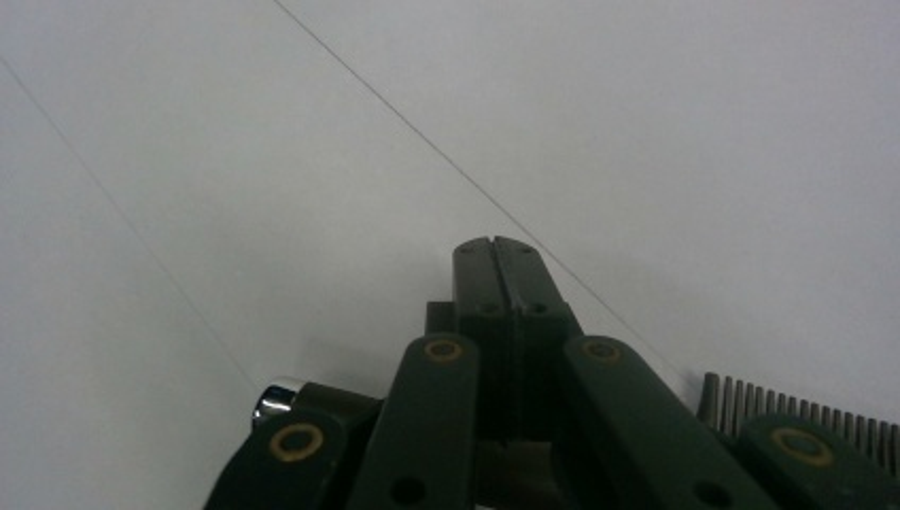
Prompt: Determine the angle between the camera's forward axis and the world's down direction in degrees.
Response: 14 degrees

